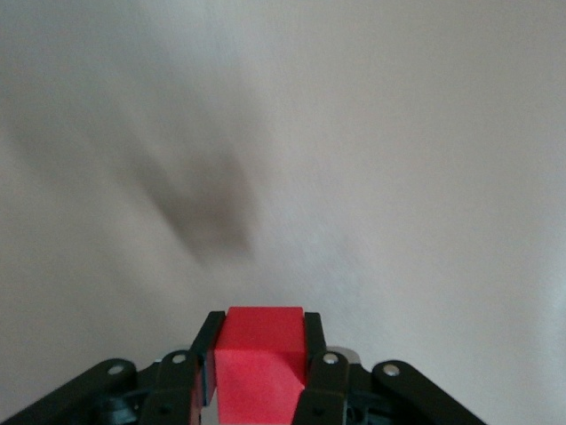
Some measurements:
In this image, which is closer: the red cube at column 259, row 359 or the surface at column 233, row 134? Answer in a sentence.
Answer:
Between the red cube at column 259, row 359 and the surface at column 233, row 134, the one that comes first in depth is the red cube at column 259, row 359.
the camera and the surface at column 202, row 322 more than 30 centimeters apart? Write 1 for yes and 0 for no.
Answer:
0
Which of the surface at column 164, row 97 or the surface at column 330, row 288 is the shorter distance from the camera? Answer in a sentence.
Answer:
Of the surface at column 164, row 97 and the surface at column 330, row 288, the one in front from the camera's view is the surface at column 164, row 97.
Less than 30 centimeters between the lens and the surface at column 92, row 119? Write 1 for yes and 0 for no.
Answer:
1
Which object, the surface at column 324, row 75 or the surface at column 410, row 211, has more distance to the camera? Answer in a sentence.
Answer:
Comparing the surface at column 410, row 211 and the surface at column 324, row 75, the more distant object is the surface at column 410, row 211.
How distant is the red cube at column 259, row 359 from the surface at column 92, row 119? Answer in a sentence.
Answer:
The distance from the surface at column 92, row 119 to the red cube at column 259, row 359 is 15.9 centimeters.
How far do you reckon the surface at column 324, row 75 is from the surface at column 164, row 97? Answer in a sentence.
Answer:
A straight line from the surface at column 324, row 75 to the surface at column 164, row 97 would be 9.2 centimeters long.
